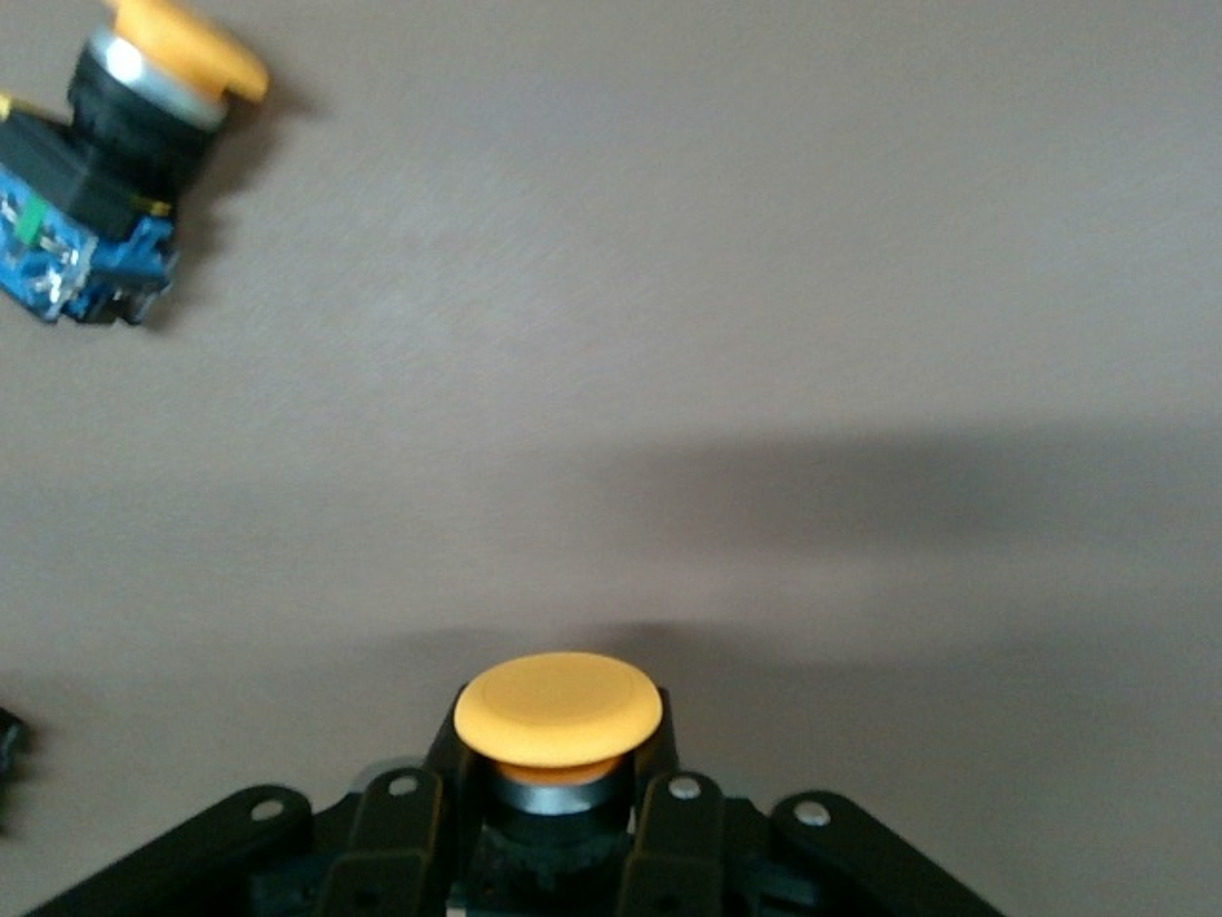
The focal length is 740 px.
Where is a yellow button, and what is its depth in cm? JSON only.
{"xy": [554, 707], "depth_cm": 13.1}
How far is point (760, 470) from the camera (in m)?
0.193
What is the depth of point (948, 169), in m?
0.180
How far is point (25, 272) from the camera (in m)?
0.174
